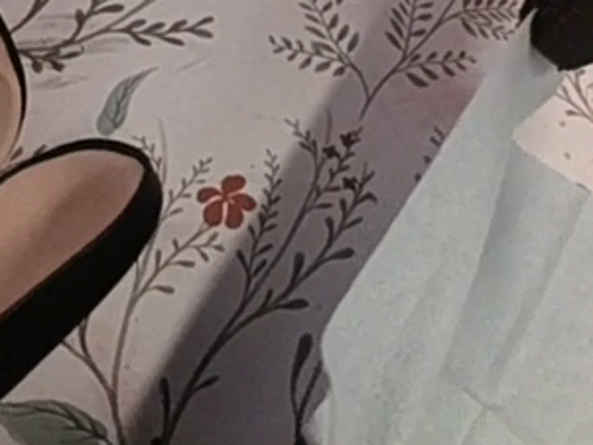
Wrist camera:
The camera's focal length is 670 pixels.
(1) Determine whether pixel (154, 416) is positioned at a distance of less than 74 mm from the camera.
Solution: No.
(2) Any idea how far pixel (150, 306) is from pixel (574, 375)? [millimetres]
Solution: 105
(3) Looking at this photo, what's the depth of pixel (574, 375)? [millimetres]
Solution: 158
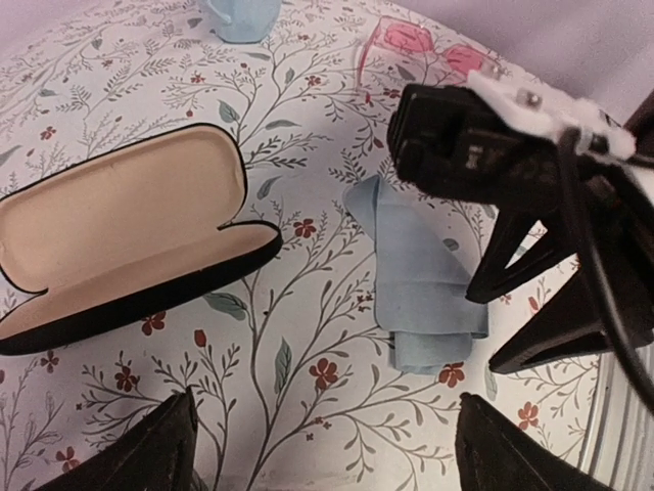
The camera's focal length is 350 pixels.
(4) Determine whether pixel (431, 446) is positioned at a distance of less than 200 mm from the camera.
Solution: Yes.
(5) Any idea how far pixel (605, 172) is from pixel (228, 238)? [millimetres]
Solution: 182
(6) Looking at this photo, what's the depth of pixel (481, 246)? [millimetres]
Solution: 231
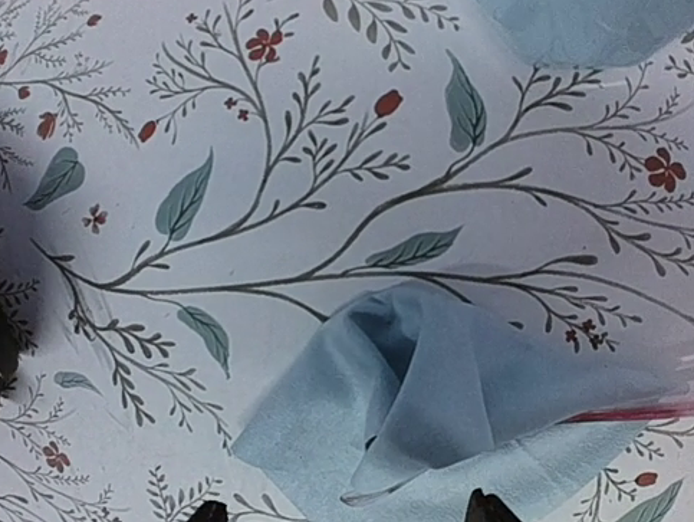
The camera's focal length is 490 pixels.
(7) Determine whether pixel (571, 232) is positioned at a distance of less than 200 mm from the camera.
Solution: Yes.
(8) Any idea how far pixel (221, 209) is from pixel (420, 417)? [millimetres]
Solution: 90
(9) Looking at this photo, what's the depth of pixel (84, 386)? [millimetres]
Solution: 166
